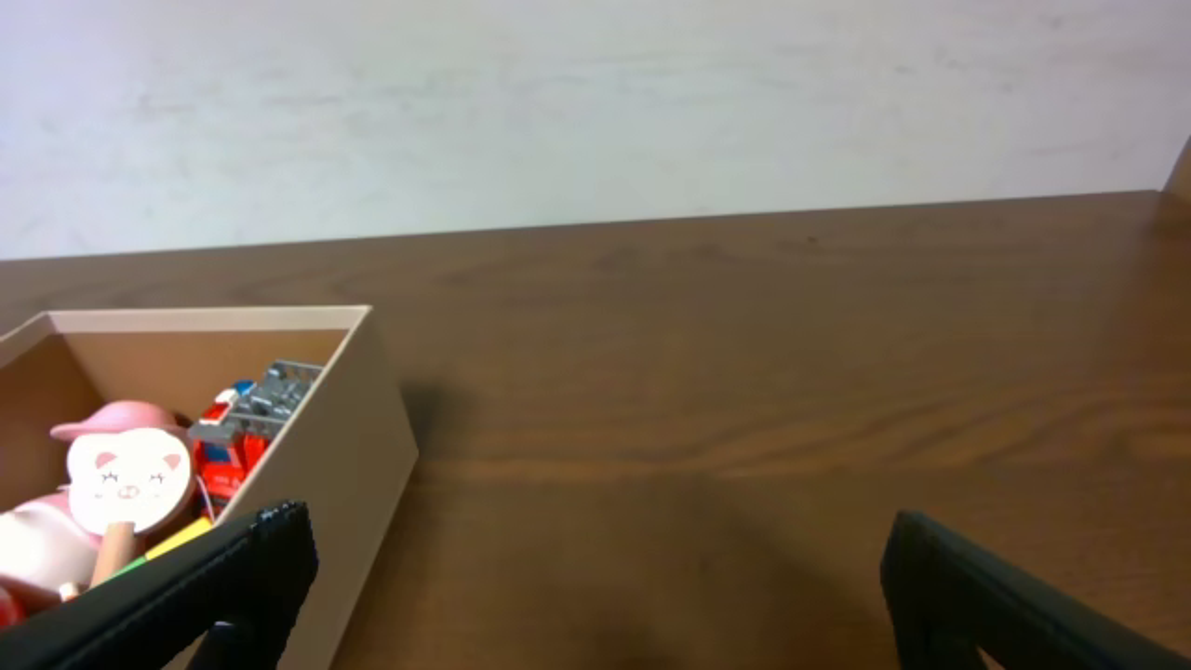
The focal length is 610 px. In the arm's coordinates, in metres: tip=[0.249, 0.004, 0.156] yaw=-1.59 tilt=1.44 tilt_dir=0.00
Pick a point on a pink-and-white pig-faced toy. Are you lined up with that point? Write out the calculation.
Pink-and-white pig-faced toy: pixel (121, 473)
Where the gripper would land if lowered straight down: below the image
Offset right in the image ≈ -0.239 m
Offset up in the image ≈ 0.143 m
Image right, in the arm's axes = (cos(yaw), sin(yaw)) = (cos(-1.59), sin(-1.59)) = (-0.019, -1.000)
Image up, in the arm's axes = (-sin(yaw), cos(yaw)) = (1.000, -0.019)
Move = offset right × image right + offset up × image up = -0.239 × (-0.019, -1.000) + 0.143 × (1.000, -0.019) = (0.148, 0.236) m
Goal = tip + move = (0.249, 0.004) + (0.148, 0.236) = (0.397, 0.240) m
Length of the move = √(0.148² + 0.236²) = 0.279 m
Lined up (within 0.02 m)? 0.279 ≥ 0.02, so no
